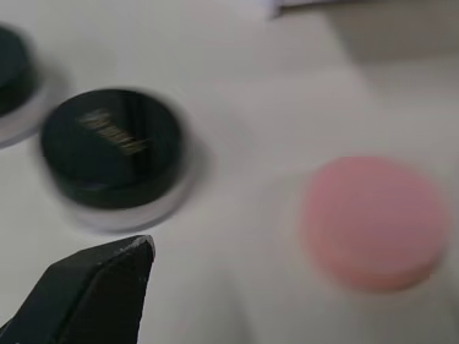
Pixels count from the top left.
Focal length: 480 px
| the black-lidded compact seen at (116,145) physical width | 0.048 m |
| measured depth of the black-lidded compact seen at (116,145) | 0.162 m |
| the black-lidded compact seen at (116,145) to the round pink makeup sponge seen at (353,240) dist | 0.086 m |
